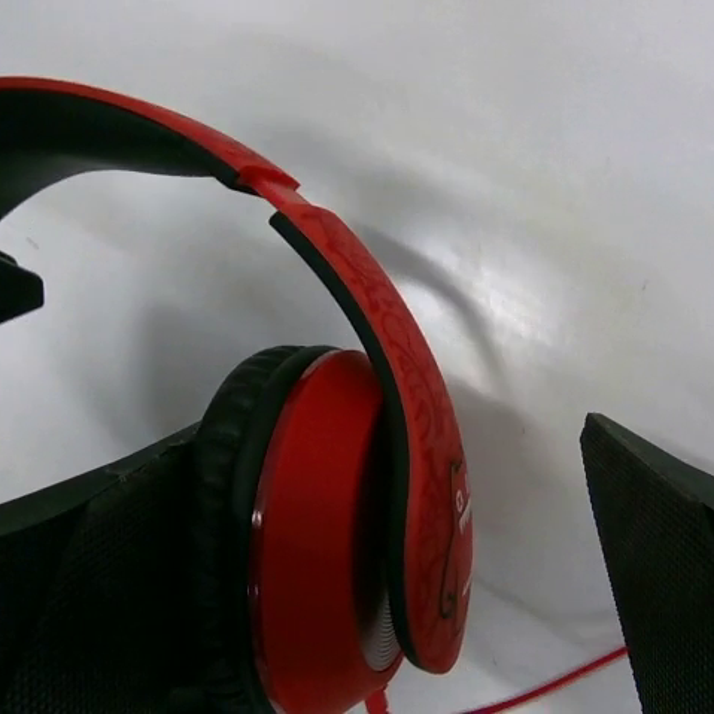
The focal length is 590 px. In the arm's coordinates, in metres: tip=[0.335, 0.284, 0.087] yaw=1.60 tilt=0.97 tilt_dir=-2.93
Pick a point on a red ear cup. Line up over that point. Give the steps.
Red ear cup: at (324, 638)
Where the gripper would land: (409, 427)
Gap right in the image ≈ -0.003 m
Gap up in the image ≈ -0.037 m
Image right, in the arm's axes = (cos(yaw), sin(yaw)) = (cos(1.60), sin(1.60)) = (-0.029, 1.000)
Image up, in the arm's axes = (-sin(yaw), cos(yaw)) = (-1.000, -0.029)
Move = gap right × image right + gap up × image up = -0.003 × (-0.029, 1.000) + (-0.037) × (-1.000, -0.029) = (0.037, -0.002) m
Goal = tip + move = (0.335, 0.284) + (0.037, -0.002) = (0.372, 0.282) m
Length of the move = √(0.037² + (-0.002)²) = 0.037 m
Lined up before moving (within 0.02 m)? 0.037 ≥ 0.02, so no
